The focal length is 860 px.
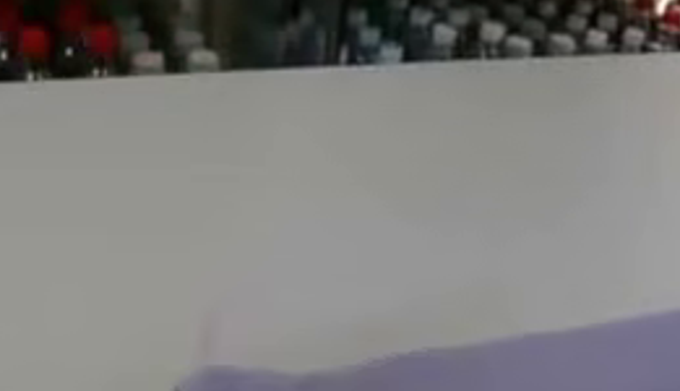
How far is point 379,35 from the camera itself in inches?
49.34

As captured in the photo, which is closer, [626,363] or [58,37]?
[626,363]

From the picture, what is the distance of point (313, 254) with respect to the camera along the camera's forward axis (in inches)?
13.68

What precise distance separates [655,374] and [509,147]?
17.0cm

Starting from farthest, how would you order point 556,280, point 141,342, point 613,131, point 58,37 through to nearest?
point 58,37 → point 613,131 → point 556,280 → point 141,342

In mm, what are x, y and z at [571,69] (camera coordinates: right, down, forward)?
(149, -81, 575)

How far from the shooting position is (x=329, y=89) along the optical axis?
486mm

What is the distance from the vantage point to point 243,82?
0.477 meters

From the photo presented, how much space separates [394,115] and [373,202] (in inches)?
3.76

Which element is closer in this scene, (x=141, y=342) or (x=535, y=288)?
(x=141, y=342)

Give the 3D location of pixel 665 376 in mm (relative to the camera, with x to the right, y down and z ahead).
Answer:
(117, 66, 318)

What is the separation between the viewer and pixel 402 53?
1184mm

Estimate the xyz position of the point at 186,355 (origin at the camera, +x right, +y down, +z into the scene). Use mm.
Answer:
(-52, 54, 284)

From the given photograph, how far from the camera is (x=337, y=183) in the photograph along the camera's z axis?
399mm

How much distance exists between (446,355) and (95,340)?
0.123 metres

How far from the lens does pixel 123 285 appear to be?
1.013ft

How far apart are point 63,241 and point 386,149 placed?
0.174 m

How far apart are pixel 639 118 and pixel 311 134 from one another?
210 mm

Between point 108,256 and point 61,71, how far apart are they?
72.5cm

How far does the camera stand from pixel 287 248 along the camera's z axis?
0.346 meters

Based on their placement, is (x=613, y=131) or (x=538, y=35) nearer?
(x=613, y=131)

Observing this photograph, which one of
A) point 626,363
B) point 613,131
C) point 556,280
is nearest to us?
point 626,363

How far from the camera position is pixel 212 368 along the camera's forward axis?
10.97 inches
